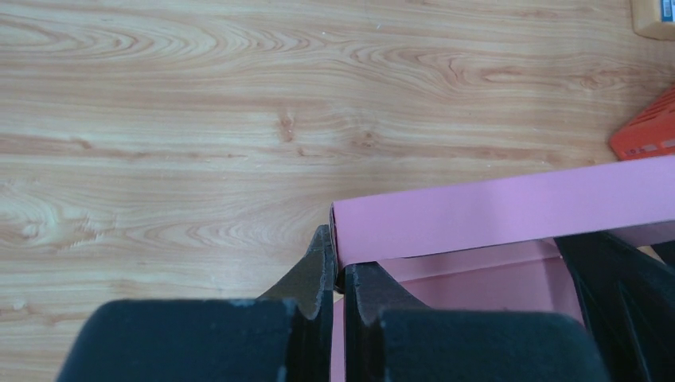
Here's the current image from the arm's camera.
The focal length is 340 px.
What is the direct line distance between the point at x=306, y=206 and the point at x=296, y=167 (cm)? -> Roughly 4.4 cm
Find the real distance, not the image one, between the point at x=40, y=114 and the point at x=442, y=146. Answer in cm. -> Roughly 43.1 cm
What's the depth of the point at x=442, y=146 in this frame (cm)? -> Roughly 39.6 cm
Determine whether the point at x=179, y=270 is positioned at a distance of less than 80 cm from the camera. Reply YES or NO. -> YES
